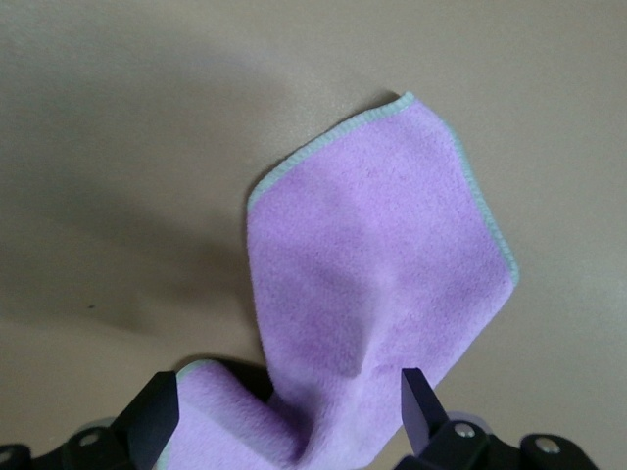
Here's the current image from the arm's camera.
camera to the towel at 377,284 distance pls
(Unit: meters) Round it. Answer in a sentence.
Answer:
The distance from the camera to the towel at 377,284 is 0.19 meters.
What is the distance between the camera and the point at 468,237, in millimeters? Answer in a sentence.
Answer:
The point at 468,237 appears at a camera distance of 194 millimeters.
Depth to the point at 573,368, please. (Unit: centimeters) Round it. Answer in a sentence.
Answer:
In camera coordinates, the point at 573,368 has a depth of 24 centimeters.
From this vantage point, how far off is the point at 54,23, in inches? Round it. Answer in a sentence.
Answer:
The camera sees the point at 54,23 at a depth of 6 inches.
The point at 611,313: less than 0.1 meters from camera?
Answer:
No.
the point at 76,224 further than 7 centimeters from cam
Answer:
Yes.
